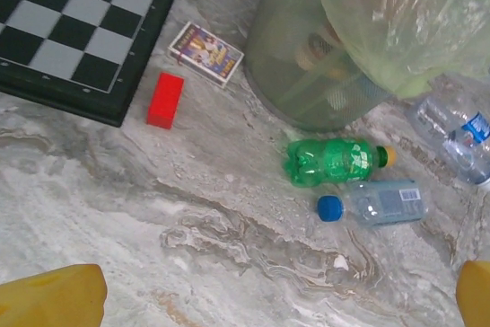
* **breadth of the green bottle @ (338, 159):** 2 in
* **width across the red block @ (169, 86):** 1 in
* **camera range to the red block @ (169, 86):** 17 in
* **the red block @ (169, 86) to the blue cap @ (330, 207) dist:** 10 in
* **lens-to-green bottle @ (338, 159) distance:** 17 in
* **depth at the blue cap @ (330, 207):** 17 in
